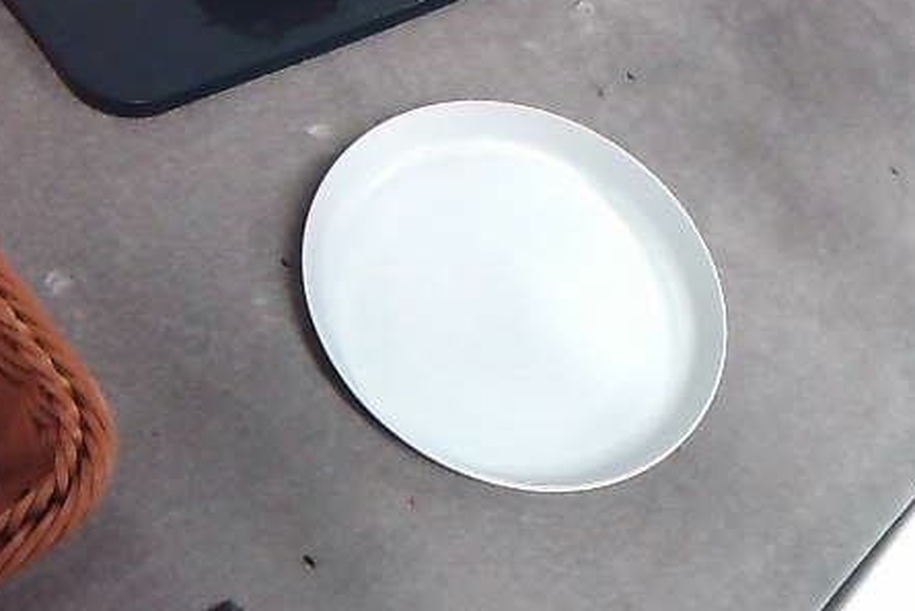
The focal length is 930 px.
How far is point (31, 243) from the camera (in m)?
0.345
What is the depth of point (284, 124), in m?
0.406
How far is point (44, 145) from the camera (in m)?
0.362
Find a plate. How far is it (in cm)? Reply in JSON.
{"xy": [517, 295], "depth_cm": 41.1}
